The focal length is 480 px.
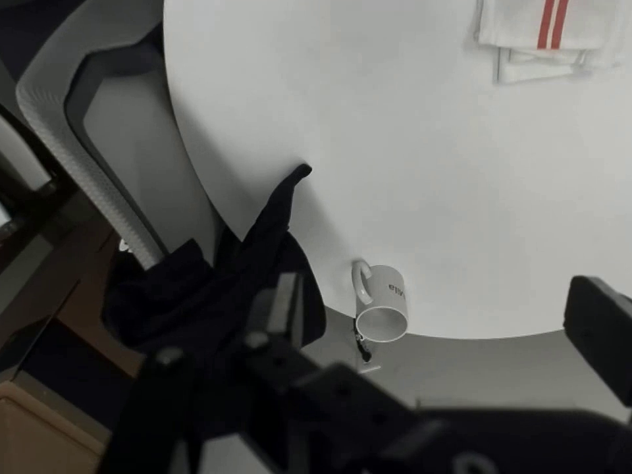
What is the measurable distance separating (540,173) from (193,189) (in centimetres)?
49.4

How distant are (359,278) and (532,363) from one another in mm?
501

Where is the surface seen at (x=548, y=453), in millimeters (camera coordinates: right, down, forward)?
(41, 38, 82)

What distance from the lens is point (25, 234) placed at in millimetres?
1056

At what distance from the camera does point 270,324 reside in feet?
0.412

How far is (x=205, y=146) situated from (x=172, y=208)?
0.113 meters

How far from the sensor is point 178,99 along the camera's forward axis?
0.654m

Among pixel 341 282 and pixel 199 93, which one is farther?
pixel 341 282

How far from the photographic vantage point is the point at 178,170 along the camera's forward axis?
26.29 inches

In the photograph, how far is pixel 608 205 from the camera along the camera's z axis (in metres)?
0.677

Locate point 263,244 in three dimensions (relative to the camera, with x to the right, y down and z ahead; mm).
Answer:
(-54, 8, 504)

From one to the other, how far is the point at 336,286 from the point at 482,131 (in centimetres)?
34.9

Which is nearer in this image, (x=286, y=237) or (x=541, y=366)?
(x=286, y=237)

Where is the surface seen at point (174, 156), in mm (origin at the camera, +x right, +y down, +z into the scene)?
(-189, -108, 660)

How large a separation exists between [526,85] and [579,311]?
1.711 feet

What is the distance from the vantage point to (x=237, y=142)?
68.2 cm

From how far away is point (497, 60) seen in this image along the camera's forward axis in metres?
0.575

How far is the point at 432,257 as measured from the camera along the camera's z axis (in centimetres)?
76.6

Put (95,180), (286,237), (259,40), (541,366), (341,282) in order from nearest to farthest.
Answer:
(95,180) < (286,237) < (259,40) < (341,282) < (541,366)

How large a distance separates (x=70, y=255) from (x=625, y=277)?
4.570 ft

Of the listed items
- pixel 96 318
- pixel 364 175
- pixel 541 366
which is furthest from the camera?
pixel 96 318

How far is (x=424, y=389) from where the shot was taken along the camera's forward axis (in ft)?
3.603

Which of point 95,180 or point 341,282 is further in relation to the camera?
point 341,282
